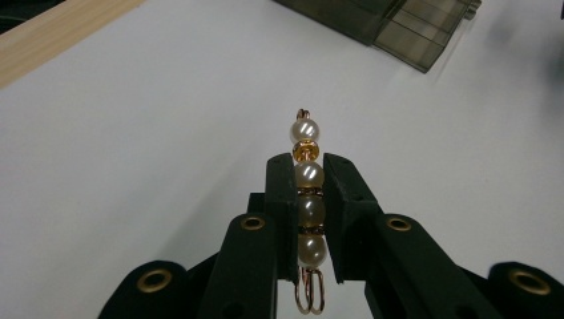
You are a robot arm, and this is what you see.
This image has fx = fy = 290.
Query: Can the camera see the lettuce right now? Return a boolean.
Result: false
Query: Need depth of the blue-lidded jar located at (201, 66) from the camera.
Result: not in frame
